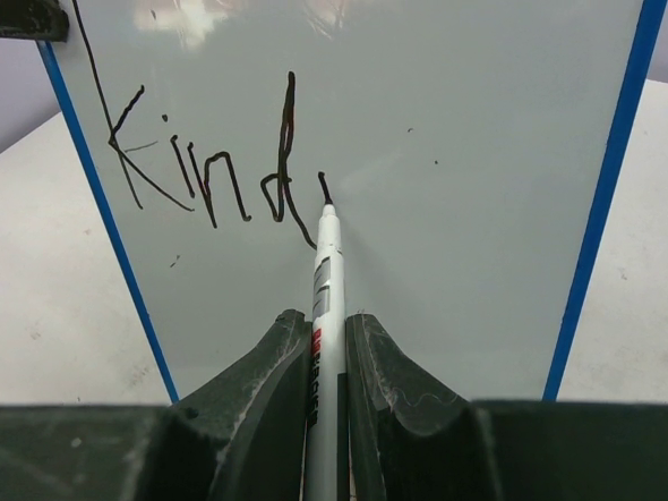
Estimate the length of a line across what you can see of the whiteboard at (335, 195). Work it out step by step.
Physical size ≈ 21.1 cm
Edge pixels: (95, 195), (610, 195)
Size in pixels = 610 - 95 = 515 px
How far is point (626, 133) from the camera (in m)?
0.153
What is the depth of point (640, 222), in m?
0.410
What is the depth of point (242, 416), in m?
0.070
